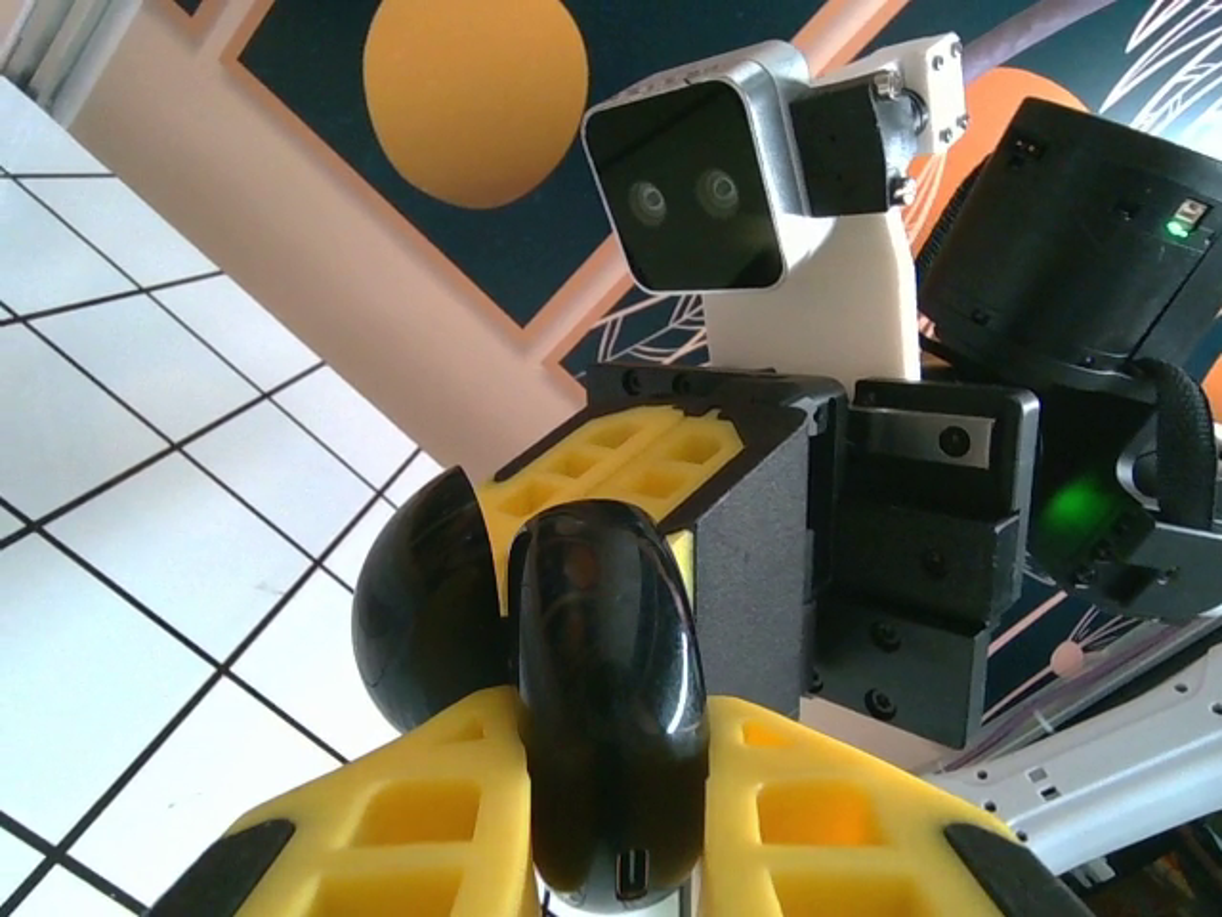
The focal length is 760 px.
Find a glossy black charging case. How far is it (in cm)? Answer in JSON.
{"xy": [610, 669], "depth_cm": 7.7}
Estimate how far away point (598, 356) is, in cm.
65.5
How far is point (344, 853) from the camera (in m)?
0.064
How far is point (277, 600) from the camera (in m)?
0.394
